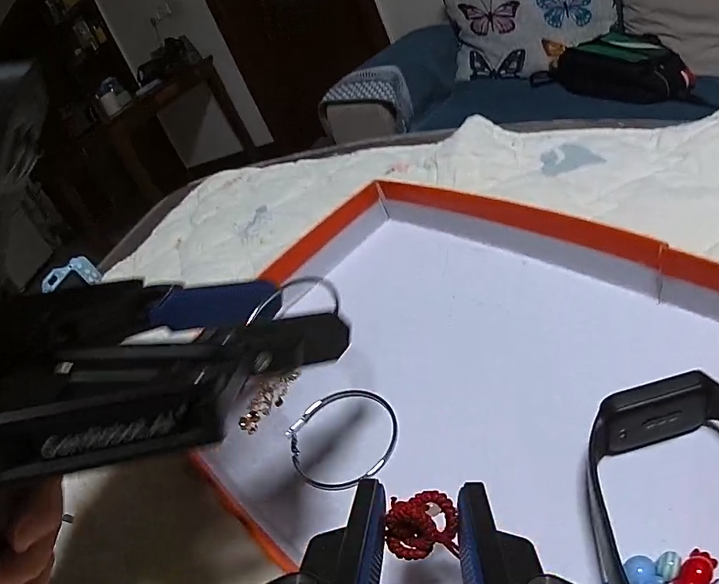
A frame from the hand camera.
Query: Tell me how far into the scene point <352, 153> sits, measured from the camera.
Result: ~17.9in.
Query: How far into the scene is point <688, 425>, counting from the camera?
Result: ~5.4in.
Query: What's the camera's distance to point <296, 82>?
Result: ~92.7in.
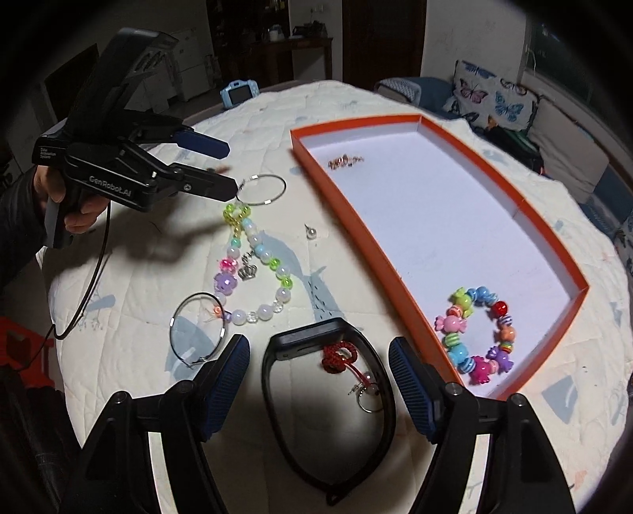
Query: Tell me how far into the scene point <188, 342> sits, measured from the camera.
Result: ~5.5in.
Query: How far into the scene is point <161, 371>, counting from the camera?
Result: ~5.0in.
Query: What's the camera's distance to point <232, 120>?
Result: ~13.3in.
